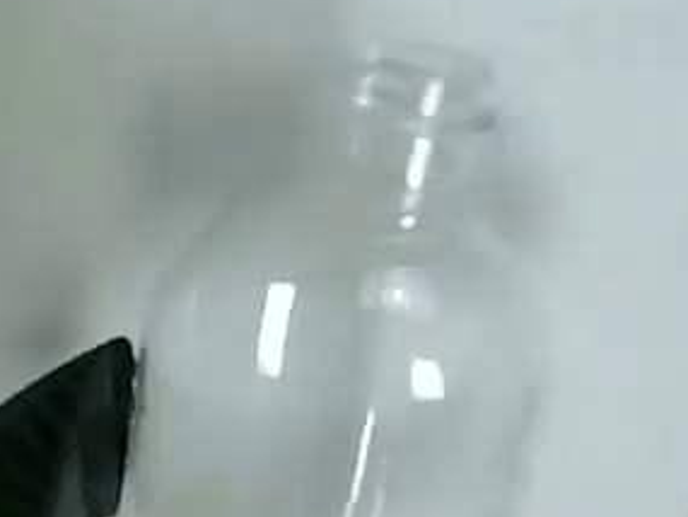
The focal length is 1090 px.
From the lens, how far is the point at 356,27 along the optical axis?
0.421 feet

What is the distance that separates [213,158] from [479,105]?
3.4 centimetres

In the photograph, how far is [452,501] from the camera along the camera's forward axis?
15.8cm

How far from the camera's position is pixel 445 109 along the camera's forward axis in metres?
0.136

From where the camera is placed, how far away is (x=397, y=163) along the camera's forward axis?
137mm

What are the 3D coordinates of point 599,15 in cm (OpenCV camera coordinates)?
(3.1, -3.0, 13.8)

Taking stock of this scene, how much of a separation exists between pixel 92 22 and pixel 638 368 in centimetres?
9.1

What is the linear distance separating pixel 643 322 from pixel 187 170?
0.069 meters

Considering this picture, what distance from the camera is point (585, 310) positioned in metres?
0.153

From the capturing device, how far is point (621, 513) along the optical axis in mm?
169

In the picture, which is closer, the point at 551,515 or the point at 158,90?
the point at 158,90

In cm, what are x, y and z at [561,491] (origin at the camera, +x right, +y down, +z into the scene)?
(3.2, 3.4, 16.4)

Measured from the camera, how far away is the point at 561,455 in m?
0.161

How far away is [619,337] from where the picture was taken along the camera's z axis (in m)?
0.157

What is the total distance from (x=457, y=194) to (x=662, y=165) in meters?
0.029

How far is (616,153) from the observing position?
14.6 centimetres

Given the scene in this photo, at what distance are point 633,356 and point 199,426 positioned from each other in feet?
0.207

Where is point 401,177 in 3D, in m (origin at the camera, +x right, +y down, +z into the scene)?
(0.007, -0.010, 0.138)
